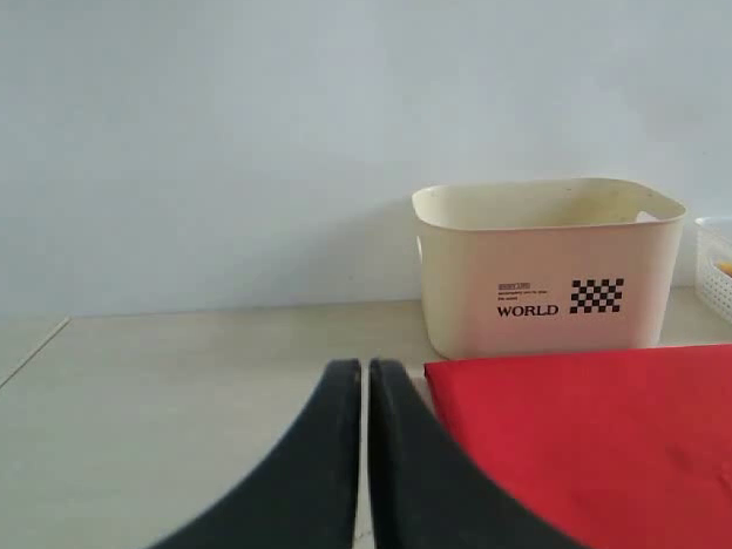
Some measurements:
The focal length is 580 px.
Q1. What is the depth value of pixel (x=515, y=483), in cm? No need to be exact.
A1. 40 cm from the camera.

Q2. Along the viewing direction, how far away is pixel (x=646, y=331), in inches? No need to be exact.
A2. Looks like 22 in.

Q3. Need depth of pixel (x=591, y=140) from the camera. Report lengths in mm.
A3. Estimated at 649 mm.

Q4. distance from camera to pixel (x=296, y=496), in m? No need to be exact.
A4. Around 0.07 m.

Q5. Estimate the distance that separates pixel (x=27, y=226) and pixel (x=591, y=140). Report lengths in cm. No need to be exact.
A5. 65 cm

